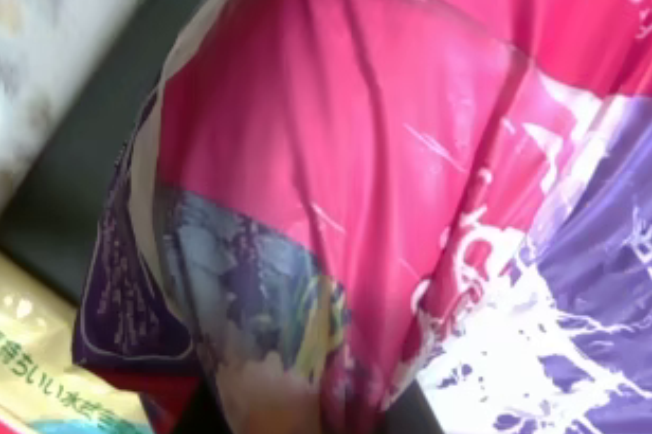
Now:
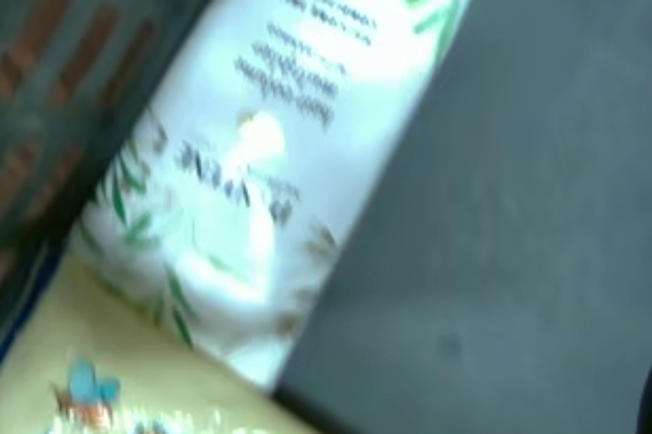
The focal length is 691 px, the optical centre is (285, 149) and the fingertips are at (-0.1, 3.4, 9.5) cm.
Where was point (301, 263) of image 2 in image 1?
[24, 130]
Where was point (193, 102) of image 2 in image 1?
out of view
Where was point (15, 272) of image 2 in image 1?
out of view
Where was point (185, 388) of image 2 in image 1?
out of view
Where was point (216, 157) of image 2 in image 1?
out of view
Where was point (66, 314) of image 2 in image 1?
out of view
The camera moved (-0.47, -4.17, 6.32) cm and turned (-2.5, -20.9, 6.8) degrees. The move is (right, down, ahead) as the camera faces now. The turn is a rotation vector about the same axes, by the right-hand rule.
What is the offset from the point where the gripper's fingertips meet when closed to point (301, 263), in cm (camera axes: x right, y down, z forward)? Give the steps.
Same point in image 1: (24, 130)
Lens distortion: small
With the camera's turn undone = (24, 130) rotated by (2.5, 20.9, -6.8) degrees = (285, 116)
Shift in y = 116 − 263 = -147 px
Pixels from centre = 116 − 149 = -33 px
Depth = (focal length × move down − pixels from centre × move ahead) ÷ shift = (691 × (-4.17) − (-33) × 6.32) ÷ (-147) = (-2881.47 − (-208.56)) ÷ (-147) = -2672.91 ÷ (-147) = 18.2 cm
Right of the camera = (x − centre x) × depth ÷ focal length = (301 − 285) × 18.2 ÷ 691 = 0.4 cm
Down from the camera = (y − centre y) × depth ÷ focal length = (263 − 149) × 18.2 ÷ 691 = 3.0 cm
From the fingertips = (right, down, depth) − fingertips = (0.4, 3.0, 18.2) − (-0.1, 3.4, 9.5) = (0.5, -0.4, 8.7) cm
Is that point where the fingertips would close? no
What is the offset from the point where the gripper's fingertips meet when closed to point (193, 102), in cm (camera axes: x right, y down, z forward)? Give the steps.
Same point in image 1: out of view, so can't triangulate
Depth by eye ≈ 17.2 cm
Right of the camera = (x − centre x) × depth ÷ focal length = (193 − 285) × 17.2 ÷ 691 = -2.3 cm
Down from the camera = (y − centre y) × depth ÷ focal length = (102 − 149) × 17.2 ÷ 691 = -1.2 cm
From the fingertips = (right, down, depth) − fingertips = (-2.3, -1.2, 17.2) − (-0.1, 3.4, 9.5) = (-2.2, -4.6, 7.7) cm
Is that point where the fingertips would close? no
